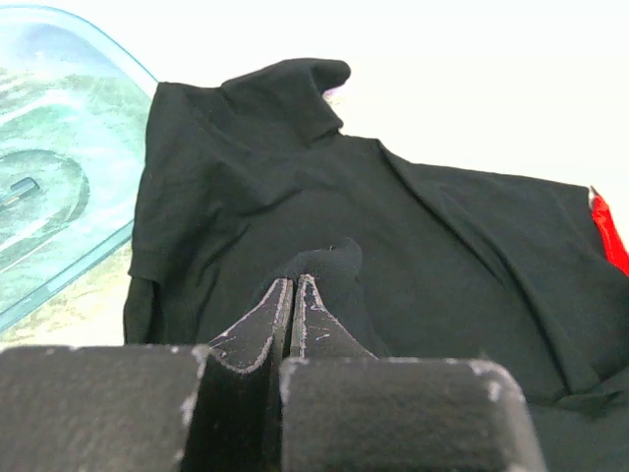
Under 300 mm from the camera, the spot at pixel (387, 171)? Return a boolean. False
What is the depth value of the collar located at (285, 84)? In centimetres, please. 43.2 cm.
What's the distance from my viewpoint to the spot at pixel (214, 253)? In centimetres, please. 37.0 cm.
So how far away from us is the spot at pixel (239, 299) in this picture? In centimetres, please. 37.0 cm.
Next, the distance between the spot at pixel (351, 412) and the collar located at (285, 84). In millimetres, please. 445 mm.
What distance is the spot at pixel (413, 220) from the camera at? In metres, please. 0.461 m.
